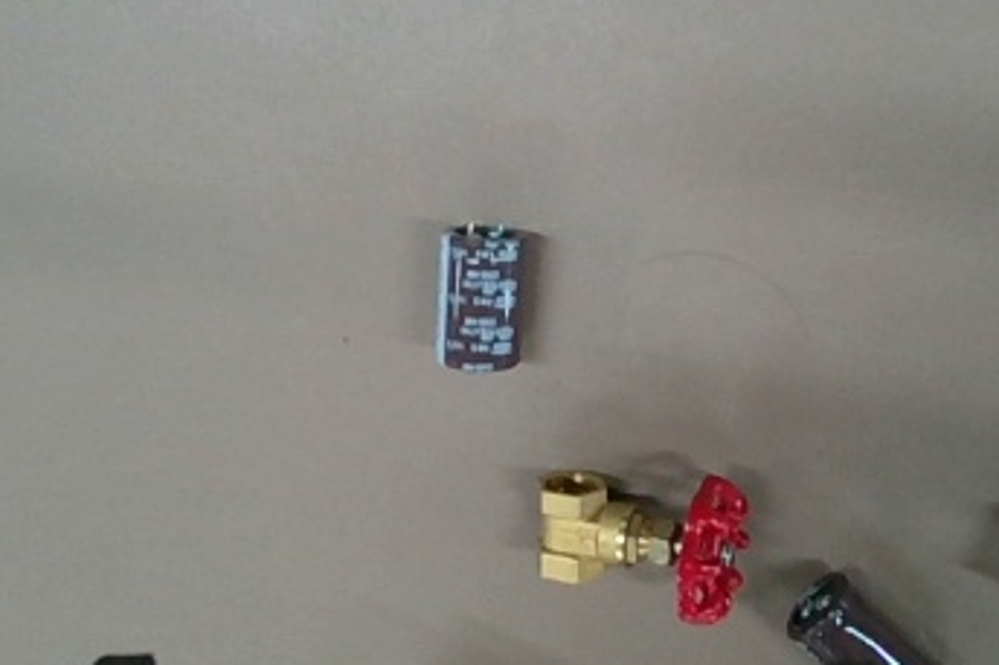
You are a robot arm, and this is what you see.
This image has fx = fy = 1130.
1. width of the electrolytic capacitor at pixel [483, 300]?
Probably around 2.8 centimeters.
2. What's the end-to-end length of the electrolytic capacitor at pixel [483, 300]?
Roughly 4.9 centimeters.
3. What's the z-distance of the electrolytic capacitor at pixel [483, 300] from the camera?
Somewhere near 38.0 centimeters.
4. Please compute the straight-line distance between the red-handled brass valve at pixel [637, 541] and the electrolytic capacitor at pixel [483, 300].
It comes to 10.0 centimeters.
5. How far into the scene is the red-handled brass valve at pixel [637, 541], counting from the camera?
The depth is 39.2 centimeters.
